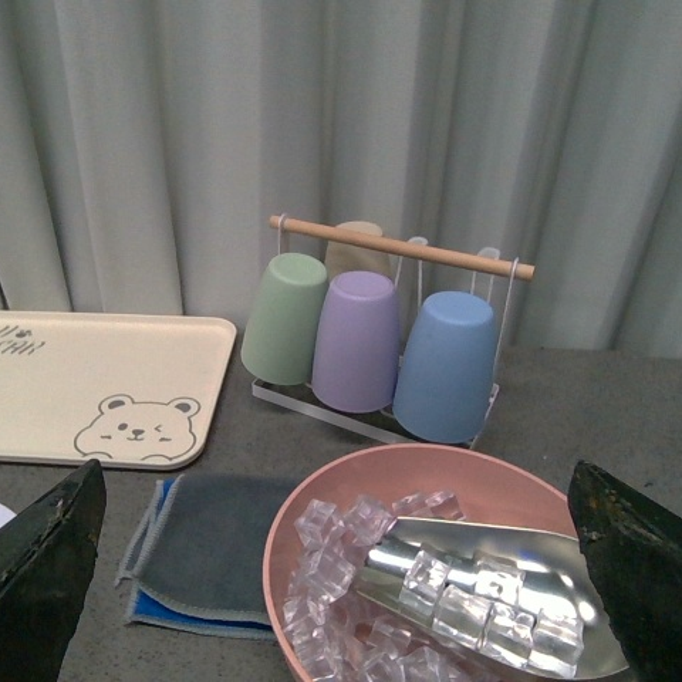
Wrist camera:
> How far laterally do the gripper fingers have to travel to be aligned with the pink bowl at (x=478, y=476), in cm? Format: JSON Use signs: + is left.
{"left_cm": -12.4}
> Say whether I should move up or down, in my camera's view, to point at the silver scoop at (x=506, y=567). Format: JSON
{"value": "down"}
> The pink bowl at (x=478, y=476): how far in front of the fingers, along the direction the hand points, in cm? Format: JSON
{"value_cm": 20.8}
